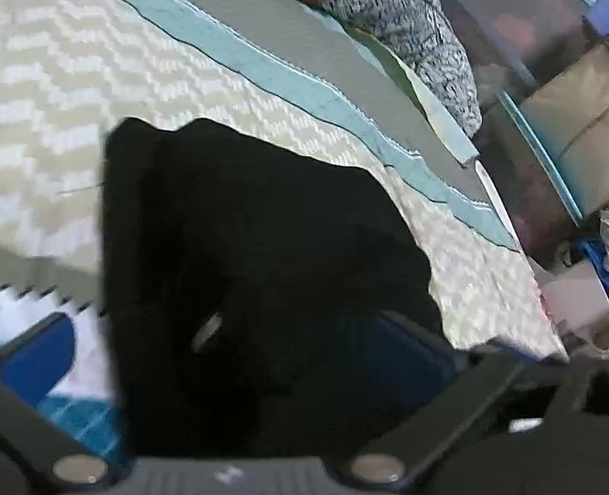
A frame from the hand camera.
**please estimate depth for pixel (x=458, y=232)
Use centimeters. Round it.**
The camera is 65 cm from pixel (x=458, y=232).

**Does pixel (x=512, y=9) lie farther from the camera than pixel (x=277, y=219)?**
Yes

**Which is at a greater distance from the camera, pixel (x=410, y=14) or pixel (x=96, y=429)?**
Pixel (x=410, y=14), by depth.

